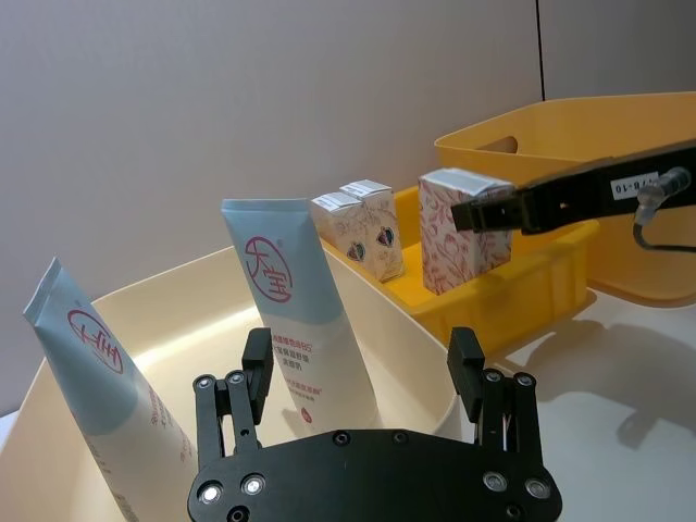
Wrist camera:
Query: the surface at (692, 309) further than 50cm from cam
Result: no
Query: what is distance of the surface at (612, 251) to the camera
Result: It's about 33.7cm away.
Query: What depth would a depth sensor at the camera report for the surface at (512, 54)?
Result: Looks like 53.2cm.
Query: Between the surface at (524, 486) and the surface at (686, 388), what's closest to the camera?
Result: It looks like the surface at (524, 486) is nearer.
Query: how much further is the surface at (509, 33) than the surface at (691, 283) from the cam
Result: Around 20.6cm, I think.
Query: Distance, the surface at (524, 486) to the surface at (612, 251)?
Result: About 29.1cm.
